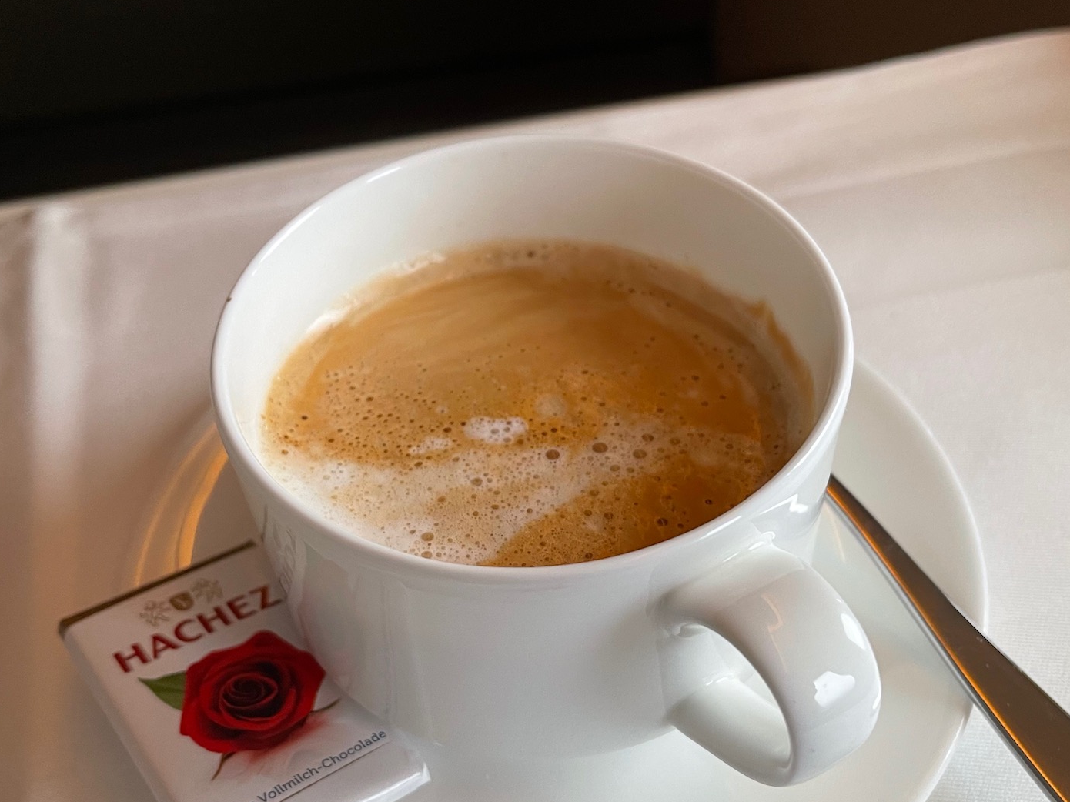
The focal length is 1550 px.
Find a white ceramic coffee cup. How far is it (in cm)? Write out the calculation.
Position in the image: (600, 607)
Edge pixels: (369, 173), (775, 783)
Size in pixels = sqrt((775 - 369)^2 + (783 - 173)^2) = 733 px
Physical size: about 10.0 cm
Distance from the camera = focal length * physical size / size in pixels = 1550 * 10.0 / 733 = 21.1 cm
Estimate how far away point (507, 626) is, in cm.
19.7
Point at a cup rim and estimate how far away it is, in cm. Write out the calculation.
Position in the image: (536, 572)
Edge pixels: (213, 410), (850, 350)
Size in pixels = sqrt((850 - 213)^2 + (410 - 350)^2) = 640 px
Physical size: about 8.4 cm
Distance from the camera = focal length * physical size / size in pixels = 1550 * 8.4 / 640 = 20.3 cm
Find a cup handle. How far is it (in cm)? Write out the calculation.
Position in the image: (784, 661)
Edge pixels: (707, 572), (834, 763)
Size in pixels = sqrt((834 - 707)^2 + (763 - 572)^2) = 229 px
Physical size: about 2.8 cm
Distance from the camera = focal length * physical size / size in pixels = 1550 * 2.8 / 229 = 19.0 cm
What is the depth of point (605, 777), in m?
0.226
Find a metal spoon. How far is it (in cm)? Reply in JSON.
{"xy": [1038, 727], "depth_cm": 22.0}
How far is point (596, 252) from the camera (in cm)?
28.3
